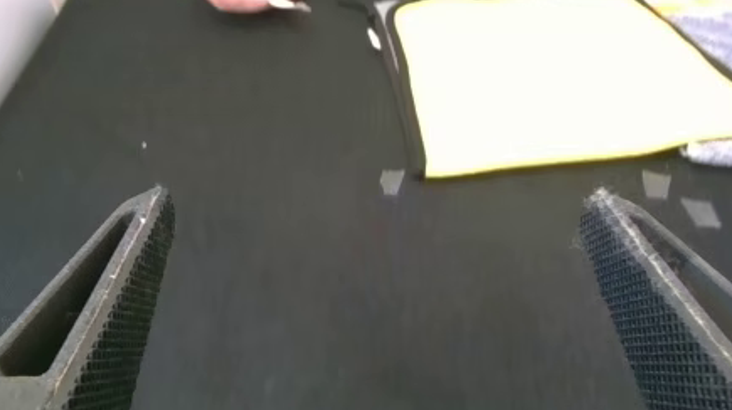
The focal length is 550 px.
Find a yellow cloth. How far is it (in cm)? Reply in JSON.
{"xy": [557, 78], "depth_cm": 49.1}
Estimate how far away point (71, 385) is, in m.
0.07
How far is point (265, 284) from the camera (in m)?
0.37
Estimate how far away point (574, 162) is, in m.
0.44
